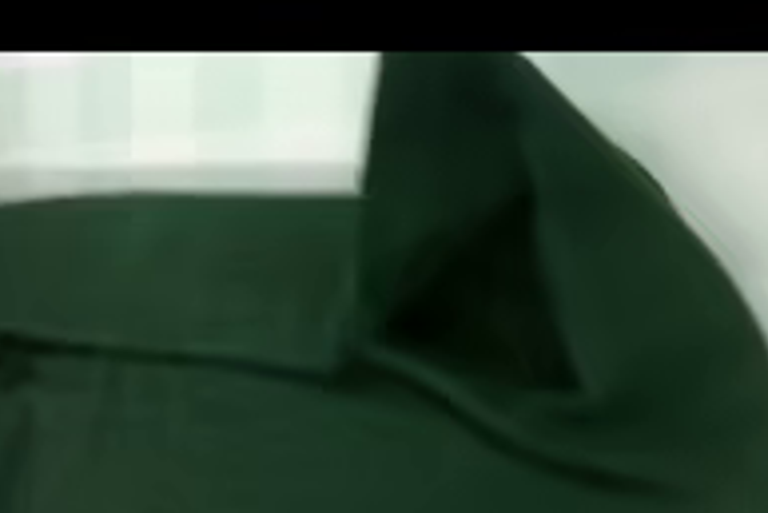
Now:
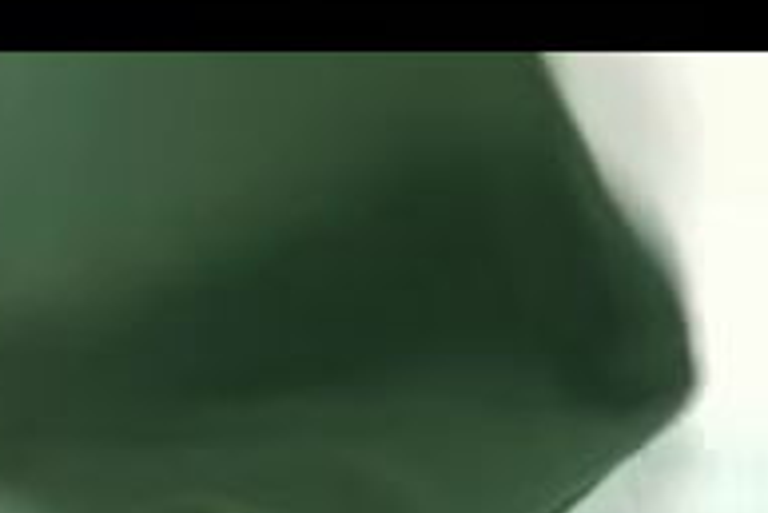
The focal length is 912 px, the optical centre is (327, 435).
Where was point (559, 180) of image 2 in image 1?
out of view
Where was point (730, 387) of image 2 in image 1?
out of view
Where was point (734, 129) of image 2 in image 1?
out of view
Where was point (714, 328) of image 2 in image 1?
out of view
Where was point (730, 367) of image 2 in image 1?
out of view
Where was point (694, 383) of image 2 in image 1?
out of view
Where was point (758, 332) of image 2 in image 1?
out of view
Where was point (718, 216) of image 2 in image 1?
out of view
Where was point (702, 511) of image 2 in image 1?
out of view
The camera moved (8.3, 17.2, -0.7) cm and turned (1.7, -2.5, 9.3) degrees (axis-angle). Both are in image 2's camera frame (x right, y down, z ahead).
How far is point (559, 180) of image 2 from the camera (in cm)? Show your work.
Match in image 1: out of view, so can't triangulate
Estimated depth ~ 24.8 cm
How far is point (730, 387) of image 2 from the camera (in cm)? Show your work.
Match in image 1: out of view, so can't triangulate
Estimated depth ~ 24.4 cm
